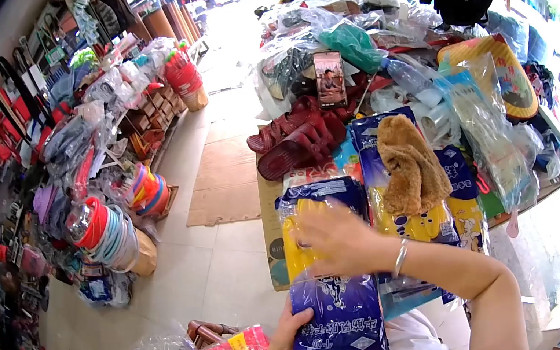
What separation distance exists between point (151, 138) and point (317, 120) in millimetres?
1906

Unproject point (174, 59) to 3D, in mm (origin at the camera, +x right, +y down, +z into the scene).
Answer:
(-1039, -1129, 1810)

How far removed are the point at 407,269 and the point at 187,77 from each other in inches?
91.69

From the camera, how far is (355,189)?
42.9 centimetres

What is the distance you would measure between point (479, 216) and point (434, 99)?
0.317 meters

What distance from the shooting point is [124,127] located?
1.747 m

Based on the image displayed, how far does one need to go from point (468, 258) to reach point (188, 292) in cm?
135.7

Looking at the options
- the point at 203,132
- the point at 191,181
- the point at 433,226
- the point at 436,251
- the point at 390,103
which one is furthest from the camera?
the point at 203,132

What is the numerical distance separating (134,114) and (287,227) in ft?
7.081

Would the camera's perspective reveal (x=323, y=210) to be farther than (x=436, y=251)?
Yes

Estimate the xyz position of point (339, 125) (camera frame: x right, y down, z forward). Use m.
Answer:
(0.140, -0.120, 0.519)

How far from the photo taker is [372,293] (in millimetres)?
310

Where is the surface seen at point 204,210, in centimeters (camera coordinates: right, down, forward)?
(-54.5, 24.4, 153.6)

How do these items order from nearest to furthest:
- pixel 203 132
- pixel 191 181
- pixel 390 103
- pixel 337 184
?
1. pixel 337 184
2. pixel 390 103
3. pixel 191 181
4. pixel 203 132

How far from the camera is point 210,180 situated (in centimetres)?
161.9

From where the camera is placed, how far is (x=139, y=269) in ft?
4.031

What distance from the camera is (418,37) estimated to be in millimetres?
570

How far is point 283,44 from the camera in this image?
63.3 centimetres

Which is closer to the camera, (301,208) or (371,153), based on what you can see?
(301,208)

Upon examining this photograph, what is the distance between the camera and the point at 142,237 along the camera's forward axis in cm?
131.0

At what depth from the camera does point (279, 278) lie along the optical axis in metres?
0.416

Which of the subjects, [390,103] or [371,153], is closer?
[371,153]

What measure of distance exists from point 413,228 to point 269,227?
292 mm
